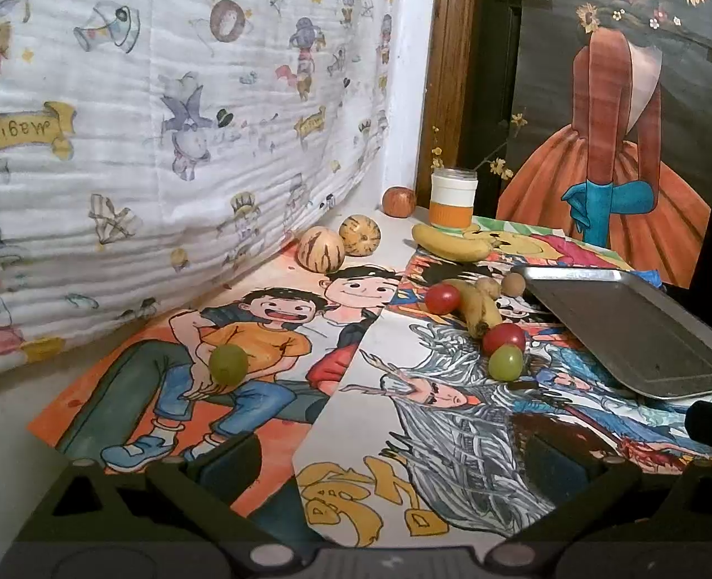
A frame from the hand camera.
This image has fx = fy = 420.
### The lone green grape at column 228, row 364 is how far from the camera?
A. 11.8 centimetres
B. 8.3 centimetres
C. 16.8 centimetres
D. 23.8 centimetres
D. 23.8 centimetres

### need distance the white-orange jar at column 453, row 197 to the metal tray at column 639, row 334
A. 41.6 centimetres
B. 108.3 centimetres
C. 174.7 centimetres
D. 67.2 centimetres
A. 41.6 centimetres

### What's the length of the vector from the red tomato at column 503, row 338 to the banana at column 475, row 307?
A. 2.9 centimetres
B. 8.6 centimetres
C. 5.0 centimetres
D. 14.9 centimetres
C. 5.0 centimetres

### What's the camera depth reading for the metal tray at column 639, row 334?
A. 112.6 centimetres
B. 201.4 centimetres
C. 35.2 centimetres
D. 62.9 centimetres
C. 35.2 centimetres

### Is it the printed cloth at column 139, row 117 or the red tomato at column 503, row 338 that's closer to the camera?
A. the printed cloth
B. the red tomato
A. the printed cloth

### Tell me how far it is between the apple at column 399, row 201 and the spot at pixel column 391, row 254.
A. 24.2 centimetres
B. 12.5 centimetres
A. 24.2 centimetres

### What's the camera's distance to the apple at column 399, row 201?
A. 75.5 centimetres
B. 41.6 centimetres
C. 22.9 centimetres
D. 12.7 centimetres
A. 75.5 centimetres

